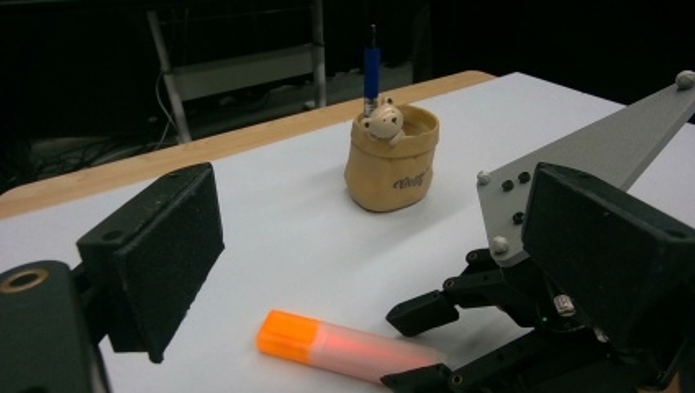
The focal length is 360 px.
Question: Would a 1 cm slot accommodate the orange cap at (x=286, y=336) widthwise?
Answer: no

